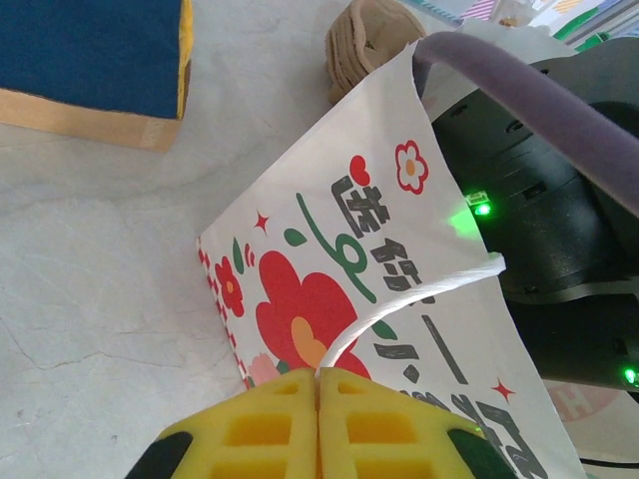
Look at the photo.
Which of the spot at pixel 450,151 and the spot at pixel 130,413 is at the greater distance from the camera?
spot at pixel 130,413

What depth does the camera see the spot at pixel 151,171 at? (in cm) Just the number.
33.0

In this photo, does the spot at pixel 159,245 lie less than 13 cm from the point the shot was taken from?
No

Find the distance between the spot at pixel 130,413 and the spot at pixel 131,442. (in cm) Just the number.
2.0

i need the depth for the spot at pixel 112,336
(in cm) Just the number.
28.8

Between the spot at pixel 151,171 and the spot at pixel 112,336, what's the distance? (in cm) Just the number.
13.7

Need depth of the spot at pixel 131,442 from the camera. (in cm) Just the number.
27.8

